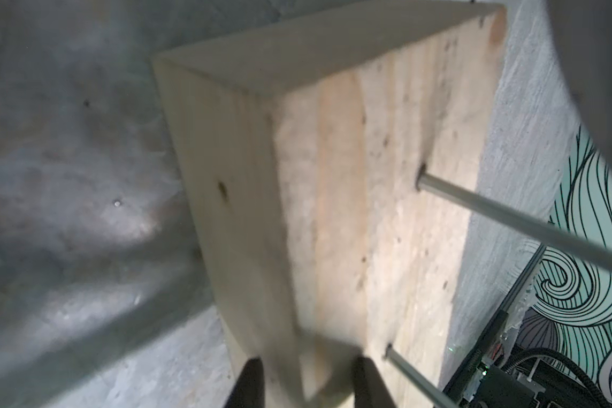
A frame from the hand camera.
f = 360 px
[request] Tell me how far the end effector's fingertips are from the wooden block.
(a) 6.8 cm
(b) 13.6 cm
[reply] a
